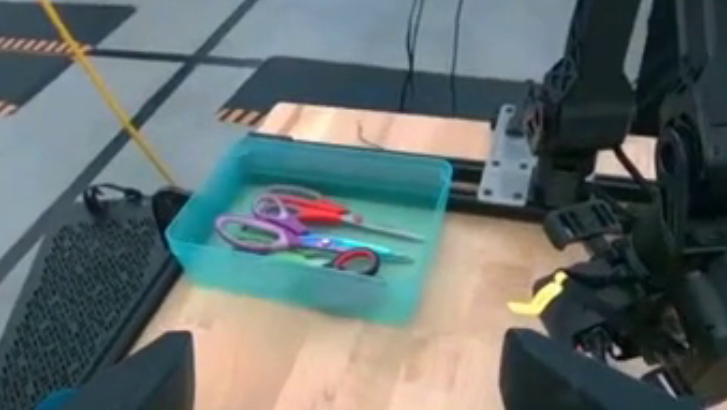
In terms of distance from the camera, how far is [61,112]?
110.04 inches

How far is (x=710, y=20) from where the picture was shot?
0.41 m

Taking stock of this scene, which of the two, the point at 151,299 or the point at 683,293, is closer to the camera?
the point at 683,293

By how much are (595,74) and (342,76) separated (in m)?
2.31

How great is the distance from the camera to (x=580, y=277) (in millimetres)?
531

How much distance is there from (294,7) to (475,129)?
273.5 centimetres

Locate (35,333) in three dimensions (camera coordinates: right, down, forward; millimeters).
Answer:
(-522, 204, 1044)

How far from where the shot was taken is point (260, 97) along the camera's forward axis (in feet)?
9.22

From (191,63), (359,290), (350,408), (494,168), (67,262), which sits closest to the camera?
(350,408)

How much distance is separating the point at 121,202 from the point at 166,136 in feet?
4.55

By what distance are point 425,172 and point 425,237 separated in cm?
7.1

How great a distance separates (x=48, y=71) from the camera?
3073 mm

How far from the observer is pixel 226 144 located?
8.378ft

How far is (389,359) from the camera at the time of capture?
62.8cm

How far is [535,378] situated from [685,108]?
373 mm

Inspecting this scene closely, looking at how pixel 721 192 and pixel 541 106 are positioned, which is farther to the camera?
pixel 541 106

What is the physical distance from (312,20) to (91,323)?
2.52m

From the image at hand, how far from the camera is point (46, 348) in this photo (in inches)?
40.06

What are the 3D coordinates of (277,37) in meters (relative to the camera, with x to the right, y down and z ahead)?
(-0.403, -0.766, 3.215)

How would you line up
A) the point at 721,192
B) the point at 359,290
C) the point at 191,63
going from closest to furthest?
the point at 721,192, the point at 359,290, the point at 191,63

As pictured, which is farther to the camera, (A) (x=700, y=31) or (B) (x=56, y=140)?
(B) (x=56, y=140)

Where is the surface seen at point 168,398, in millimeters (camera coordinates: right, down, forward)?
(-25, 24, 85)

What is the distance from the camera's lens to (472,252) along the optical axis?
734 millimetres
